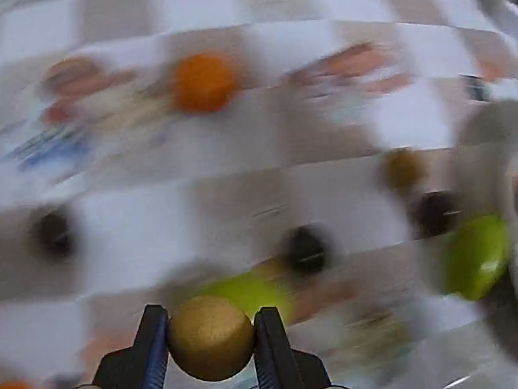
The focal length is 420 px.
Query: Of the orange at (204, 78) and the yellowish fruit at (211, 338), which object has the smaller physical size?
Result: The yellowish fruit
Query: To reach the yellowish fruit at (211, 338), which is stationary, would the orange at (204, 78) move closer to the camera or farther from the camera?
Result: Closer
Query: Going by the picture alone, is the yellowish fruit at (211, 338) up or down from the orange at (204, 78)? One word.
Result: Down
